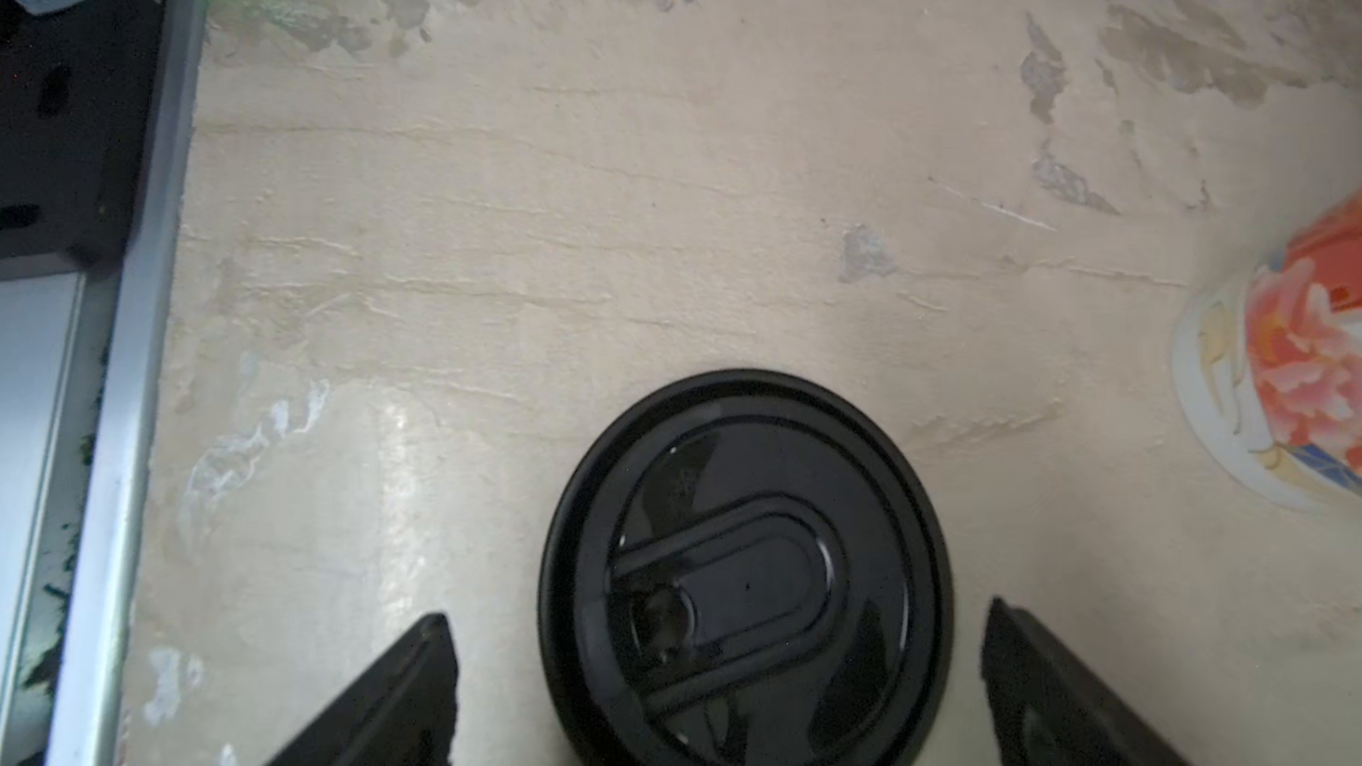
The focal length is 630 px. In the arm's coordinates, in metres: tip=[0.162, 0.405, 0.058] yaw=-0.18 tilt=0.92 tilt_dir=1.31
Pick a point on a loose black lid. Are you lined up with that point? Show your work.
Loose black lid: at (750, 712)
Where the gripper would land if it went straight down: (710, 651)
Offset right in the picture ≈ 0.008 m
Offset up in the picture ≈ -0.009 m
Picture right, in the arm's axes = (cos(yaw), sin(yaw)) = (cos(-0.18), sin(-0.18)) = (0.984, -0.179)
Picture up, in the arm's axes = (-sin(yaw), cos(yaw)) = (0.179, 0.984)
Move = offset right × picture right + offset up × picture up = 0.008 × (0.984, -0.179) + (-0.009) × (0.179, 0.984) = (0.006, -0.010) m
New position = tip + move = (0.162, 0.405) + (0.006, -0.010) = (0.168, 0.395) m
Length of the move = √(0.006² + (-0.010)²) = 0.012 m
Lined up (within 0.02 m)? 0.012 < 0.02, so yes
